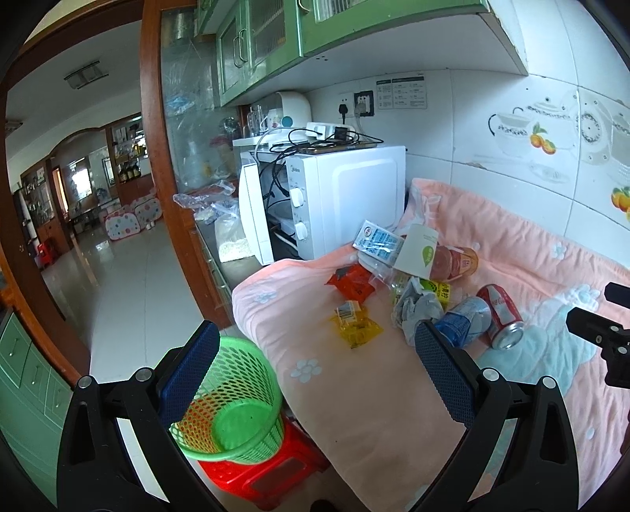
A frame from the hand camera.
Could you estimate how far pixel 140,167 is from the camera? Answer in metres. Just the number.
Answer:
3.262
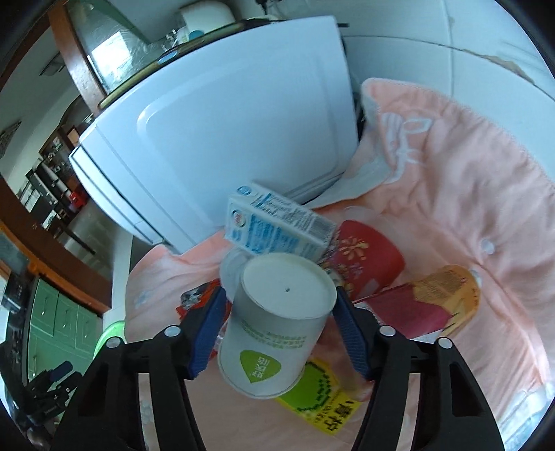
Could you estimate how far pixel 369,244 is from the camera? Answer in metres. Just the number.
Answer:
0.149
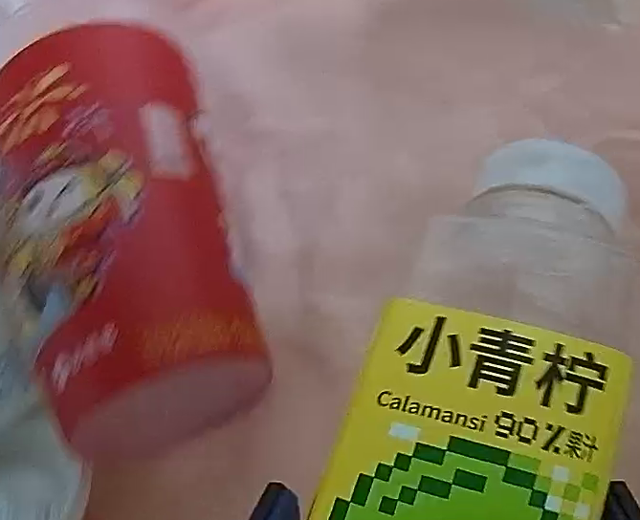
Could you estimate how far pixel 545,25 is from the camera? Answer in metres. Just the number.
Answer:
0.182
